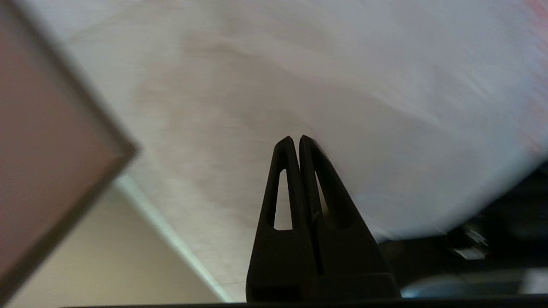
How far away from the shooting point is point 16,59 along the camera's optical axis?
35.9 centimetres

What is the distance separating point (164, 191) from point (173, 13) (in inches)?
12.28

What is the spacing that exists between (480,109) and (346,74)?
0.634 ft

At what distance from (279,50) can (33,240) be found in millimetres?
371

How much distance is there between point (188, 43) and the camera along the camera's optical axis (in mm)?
368

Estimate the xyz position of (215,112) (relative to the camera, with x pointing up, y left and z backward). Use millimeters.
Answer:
(68, 86, -424)

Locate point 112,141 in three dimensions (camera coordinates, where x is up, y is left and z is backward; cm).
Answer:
(2.6, 25.7, -45.0)

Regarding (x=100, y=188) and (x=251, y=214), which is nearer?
(x=100, y=188)

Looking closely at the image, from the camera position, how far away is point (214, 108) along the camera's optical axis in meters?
0.421

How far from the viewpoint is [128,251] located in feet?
1.619

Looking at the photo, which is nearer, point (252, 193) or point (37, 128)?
point (37, 128)

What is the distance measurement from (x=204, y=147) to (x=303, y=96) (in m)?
0.183

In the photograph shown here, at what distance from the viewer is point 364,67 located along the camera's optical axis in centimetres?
36.6

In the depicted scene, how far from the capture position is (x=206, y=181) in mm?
505

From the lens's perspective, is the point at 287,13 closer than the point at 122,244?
Yes

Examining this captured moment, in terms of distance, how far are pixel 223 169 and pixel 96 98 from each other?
0.742ft

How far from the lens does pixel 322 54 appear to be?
36.2 cm

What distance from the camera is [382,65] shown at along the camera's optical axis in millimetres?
363

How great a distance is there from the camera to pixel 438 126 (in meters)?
0.403

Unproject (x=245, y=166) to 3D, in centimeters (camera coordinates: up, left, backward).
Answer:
(-1.5, 4.7, -47.8)

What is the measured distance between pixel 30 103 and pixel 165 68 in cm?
17.7
